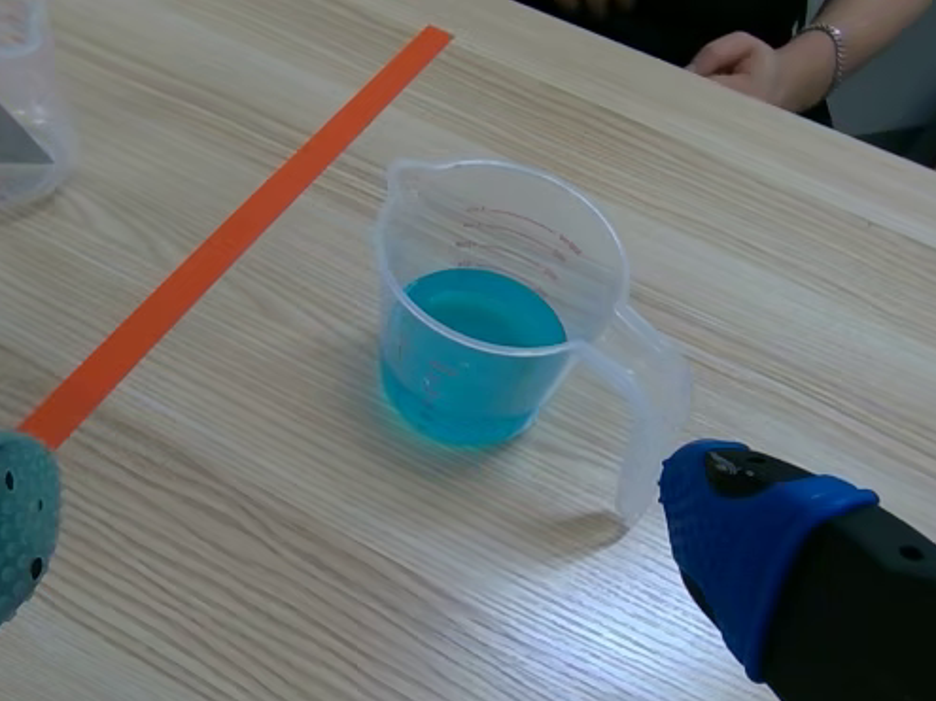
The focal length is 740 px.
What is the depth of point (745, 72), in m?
0.621
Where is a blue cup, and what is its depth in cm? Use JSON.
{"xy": [503, 303], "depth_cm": 33.1}
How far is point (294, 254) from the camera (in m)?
0.367
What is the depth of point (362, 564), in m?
0.292
